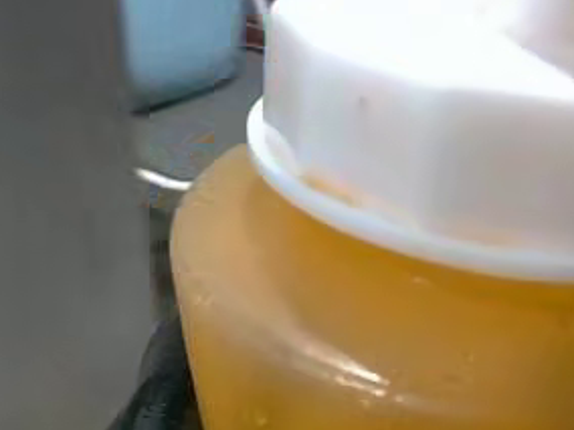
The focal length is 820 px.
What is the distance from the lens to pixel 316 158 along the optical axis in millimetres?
59

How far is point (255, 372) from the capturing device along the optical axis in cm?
5.6

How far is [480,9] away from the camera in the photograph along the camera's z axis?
0.206 ft

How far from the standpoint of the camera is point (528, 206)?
2.19 inches

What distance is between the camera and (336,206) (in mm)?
58

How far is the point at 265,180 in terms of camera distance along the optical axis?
6.5cm

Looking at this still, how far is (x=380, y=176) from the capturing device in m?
0.057

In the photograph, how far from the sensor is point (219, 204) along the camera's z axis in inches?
2.60

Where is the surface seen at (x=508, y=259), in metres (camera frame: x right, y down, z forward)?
(0.015, 0.003, 0.056)

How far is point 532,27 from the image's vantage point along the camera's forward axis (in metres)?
0.061
